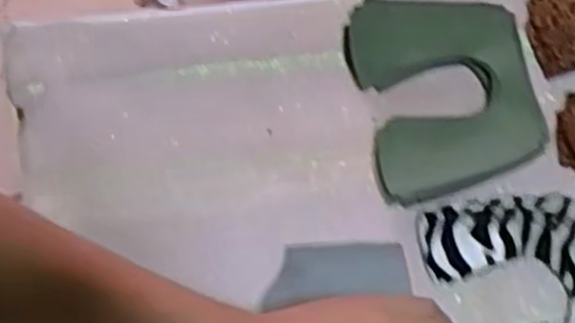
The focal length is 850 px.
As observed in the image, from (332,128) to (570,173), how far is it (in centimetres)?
19.1

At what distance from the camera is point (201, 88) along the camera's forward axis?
680 millimetres

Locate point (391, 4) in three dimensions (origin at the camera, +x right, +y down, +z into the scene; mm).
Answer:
(83, -125, 670)

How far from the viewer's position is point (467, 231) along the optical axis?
0.62 metres

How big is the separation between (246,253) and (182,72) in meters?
0.16

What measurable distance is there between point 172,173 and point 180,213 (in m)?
0.03

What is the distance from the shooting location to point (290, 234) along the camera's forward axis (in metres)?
0.64

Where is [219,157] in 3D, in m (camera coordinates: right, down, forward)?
(-0.053, -0.003, 0.666)

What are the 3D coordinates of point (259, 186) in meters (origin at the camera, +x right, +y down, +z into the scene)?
(-0.021, 0.019, 0.656)

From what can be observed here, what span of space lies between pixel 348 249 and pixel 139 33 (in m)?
0.24

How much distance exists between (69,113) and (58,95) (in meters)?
0.02

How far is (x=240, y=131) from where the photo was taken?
0.67m

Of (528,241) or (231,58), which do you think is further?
(231,58)

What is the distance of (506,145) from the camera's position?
2.114 ft

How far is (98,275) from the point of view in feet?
1.46

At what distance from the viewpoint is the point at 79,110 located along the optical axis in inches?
26.32

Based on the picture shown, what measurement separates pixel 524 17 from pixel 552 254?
21.6 centimetres

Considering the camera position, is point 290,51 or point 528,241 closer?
point 528,241

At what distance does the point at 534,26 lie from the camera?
682 mm

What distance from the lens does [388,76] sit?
0.66 meters
